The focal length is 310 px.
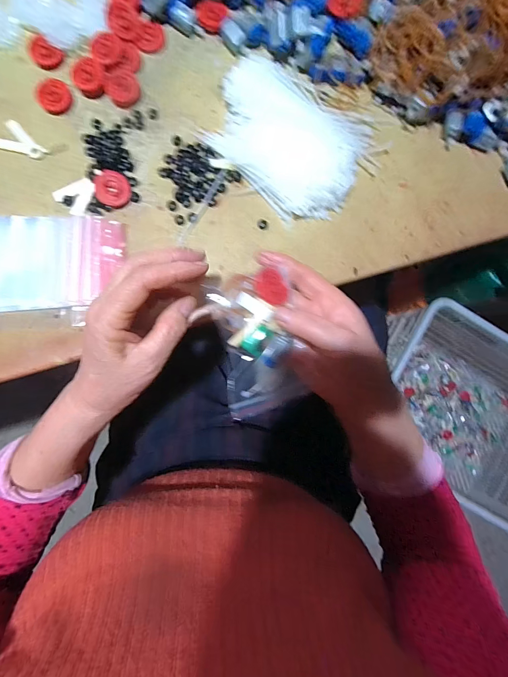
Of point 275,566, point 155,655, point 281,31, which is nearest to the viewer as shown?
point 155,655

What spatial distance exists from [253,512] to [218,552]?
46 millimetres

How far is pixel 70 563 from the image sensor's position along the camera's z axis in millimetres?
231

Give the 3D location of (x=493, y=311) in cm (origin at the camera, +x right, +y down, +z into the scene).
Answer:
(85.4, -9.6, 112.0)

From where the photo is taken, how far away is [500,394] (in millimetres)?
1037

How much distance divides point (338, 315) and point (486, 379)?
103.9 centimetres

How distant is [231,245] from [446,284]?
2.131 feet

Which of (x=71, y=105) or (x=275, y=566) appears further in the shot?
(x=71, y=105)

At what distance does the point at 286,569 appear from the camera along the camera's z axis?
0.23 m

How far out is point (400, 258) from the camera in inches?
12.97

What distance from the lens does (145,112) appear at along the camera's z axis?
1.054 ft

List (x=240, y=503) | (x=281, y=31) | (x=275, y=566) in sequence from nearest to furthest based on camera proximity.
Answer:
(x=275, y=566) → (x=240, y=503) → (x=281, y=31)

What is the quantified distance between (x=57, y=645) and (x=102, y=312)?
19.6 centimetres

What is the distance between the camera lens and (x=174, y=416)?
0.42 m

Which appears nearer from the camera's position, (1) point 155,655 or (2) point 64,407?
(1) point 155,655

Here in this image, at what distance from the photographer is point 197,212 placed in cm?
32.0

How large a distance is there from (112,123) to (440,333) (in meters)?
0.95

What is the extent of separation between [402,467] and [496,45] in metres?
0.39

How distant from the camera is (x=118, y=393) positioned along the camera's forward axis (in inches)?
9.47

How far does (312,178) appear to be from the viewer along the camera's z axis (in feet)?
1.01

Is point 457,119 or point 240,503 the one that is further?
point 457,119

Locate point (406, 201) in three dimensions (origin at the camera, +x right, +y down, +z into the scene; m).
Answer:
(0.164, -0.146, 0.336)

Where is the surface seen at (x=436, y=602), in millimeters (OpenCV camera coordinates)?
(142, 206, 244)
